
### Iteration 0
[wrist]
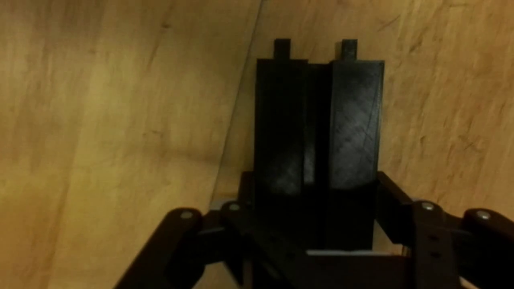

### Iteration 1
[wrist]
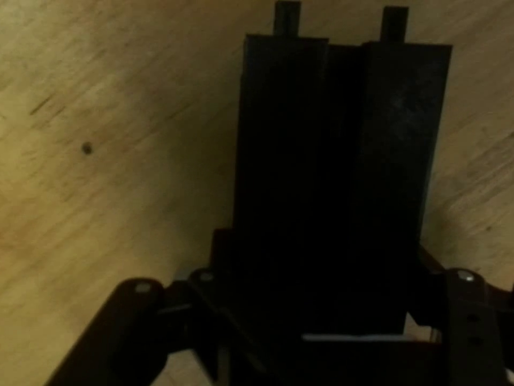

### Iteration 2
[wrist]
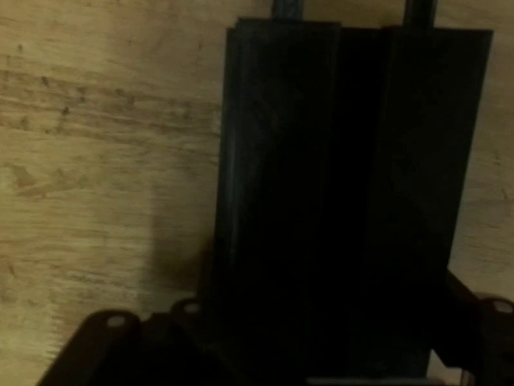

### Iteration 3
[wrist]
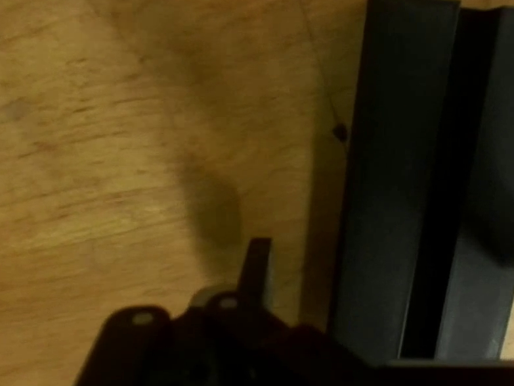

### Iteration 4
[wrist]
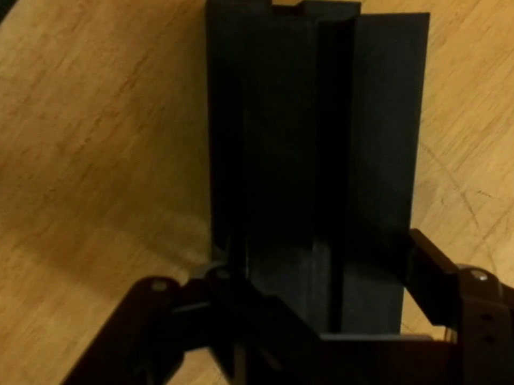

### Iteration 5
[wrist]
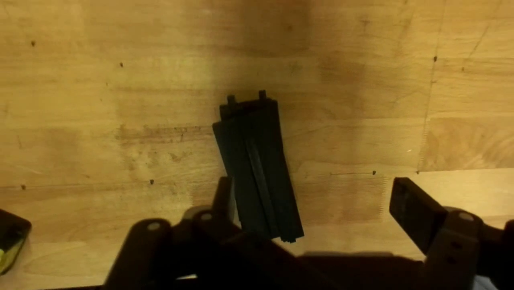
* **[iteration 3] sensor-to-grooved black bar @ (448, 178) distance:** 154 mm
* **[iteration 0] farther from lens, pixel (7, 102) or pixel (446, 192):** pixel (446, 192)
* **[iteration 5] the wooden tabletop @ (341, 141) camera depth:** 392 mm
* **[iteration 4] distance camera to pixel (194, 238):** 192 mm
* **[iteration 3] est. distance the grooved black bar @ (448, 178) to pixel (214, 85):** 83 mm
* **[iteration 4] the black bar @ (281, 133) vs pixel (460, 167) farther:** pixel (460, 167)
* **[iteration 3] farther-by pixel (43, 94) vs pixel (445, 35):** 25 mm
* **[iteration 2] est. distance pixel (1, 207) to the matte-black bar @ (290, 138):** 115 mm
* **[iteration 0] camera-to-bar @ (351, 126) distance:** 144 mm
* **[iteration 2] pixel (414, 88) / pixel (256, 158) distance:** 43 mm
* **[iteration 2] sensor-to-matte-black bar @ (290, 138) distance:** 121 mm
